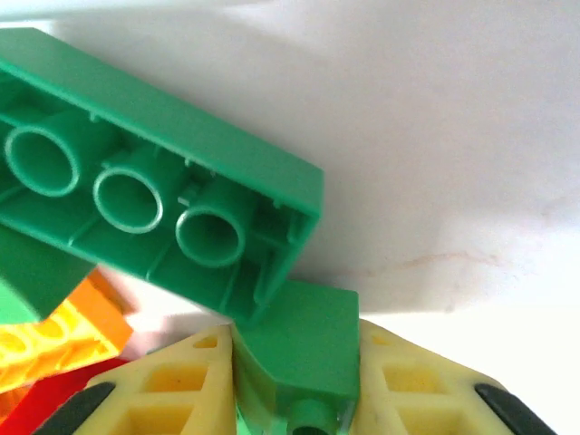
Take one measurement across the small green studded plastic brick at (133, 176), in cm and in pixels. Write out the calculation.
Actual size ≈ 3.6 cm
Endpoints: (92, 262), (172, 97)
Apparent size = √((172 - 92)² + (262 - 97)²) = 183 px
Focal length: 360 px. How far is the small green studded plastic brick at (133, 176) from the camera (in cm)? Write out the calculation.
Depth = focal length × actual size / apparent size = 360 × 3.6 / 183 = 7.1 cm
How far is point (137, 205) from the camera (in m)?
0.069
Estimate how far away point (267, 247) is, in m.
0.077
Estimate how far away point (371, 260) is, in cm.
9.1
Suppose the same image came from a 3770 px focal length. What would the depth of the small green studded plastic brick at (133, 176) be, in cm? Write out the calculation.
Depth = focal length × actual size / apparent size = 3770 × 3.6 / 183 = 74.2 cm
